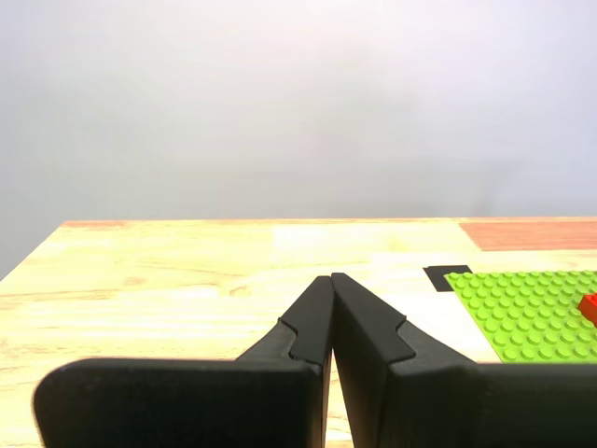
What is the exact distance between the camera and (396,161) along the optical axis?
105.2 centimetres

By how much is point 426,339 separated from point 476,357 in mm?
293

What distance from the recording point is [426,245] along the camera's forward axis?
0.471 meters

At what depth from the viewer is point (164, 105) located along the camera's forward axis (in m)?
0.943

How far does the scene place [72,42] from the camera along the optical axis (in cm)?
86.2

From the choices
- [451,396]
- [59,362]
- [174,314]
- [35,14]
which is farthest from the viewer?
[35,14]

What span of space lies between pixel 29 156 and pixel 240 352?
0.992 metres

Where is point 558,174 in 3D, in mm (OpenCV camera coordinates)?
(790, -148, 1093)

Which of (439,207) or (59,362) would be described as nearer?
(59,362)

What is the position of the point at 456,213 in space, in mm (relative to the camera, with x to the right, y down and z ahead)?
(501, -31, 1141)

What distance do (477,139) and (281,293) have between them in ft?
2.933

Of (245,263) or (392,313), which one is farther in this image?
(245,263)

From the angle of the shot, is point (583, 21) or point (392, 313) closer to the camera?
point (392, 313)

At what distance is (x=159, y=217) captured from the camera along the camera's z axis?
42.95 inches

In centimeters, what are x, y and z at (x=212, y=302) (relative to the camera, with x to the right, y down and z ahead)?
(-8.4, 8.0, 36.8)

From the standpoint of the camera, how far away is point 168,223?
1.686ft

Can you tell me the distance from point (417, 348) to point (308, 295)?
0.031 m

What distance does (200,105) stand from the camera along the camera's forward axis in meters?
0.949

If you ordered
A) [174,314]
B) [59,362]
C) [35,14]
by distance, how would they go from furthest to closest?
[35,14] → [174,314] → [59,362]

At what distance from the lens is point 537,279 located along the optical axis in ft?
1.350

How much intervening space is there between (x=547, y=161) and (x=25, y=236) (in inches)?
61.82

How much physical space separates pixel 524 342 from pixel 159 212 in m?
0.979

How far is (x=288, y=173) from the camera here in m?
1.050
